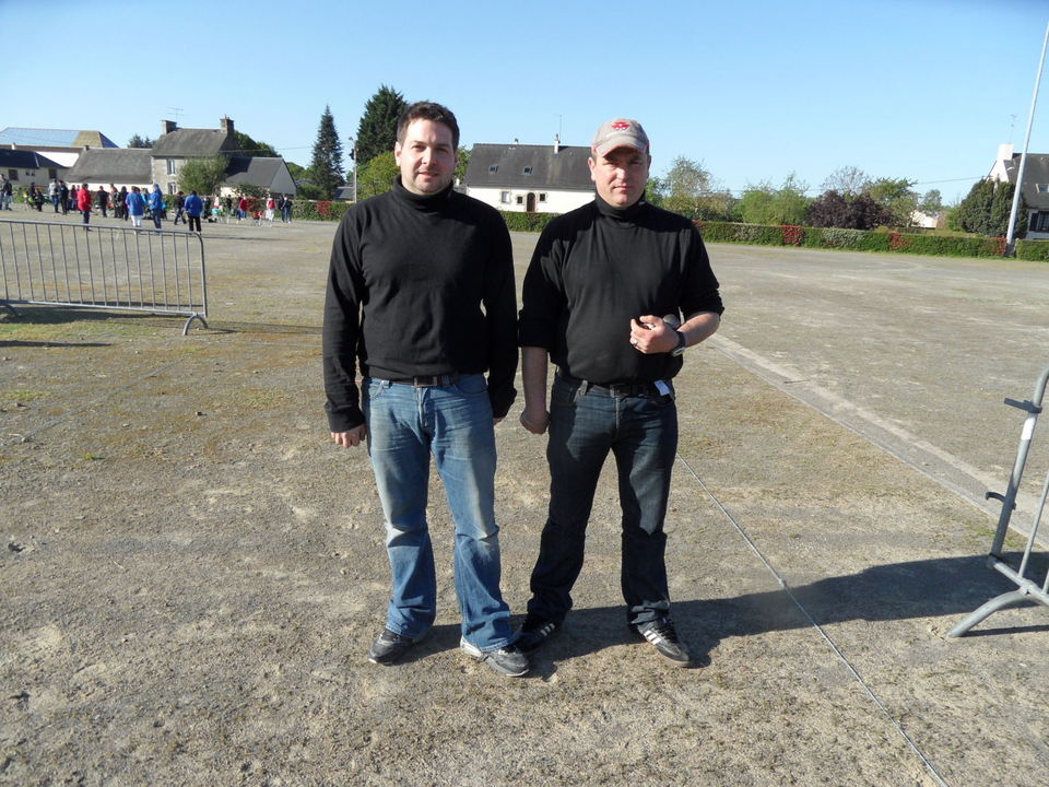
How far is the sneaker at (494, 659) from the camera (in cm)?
249.6
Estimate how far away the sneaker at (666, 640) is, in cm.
257.3
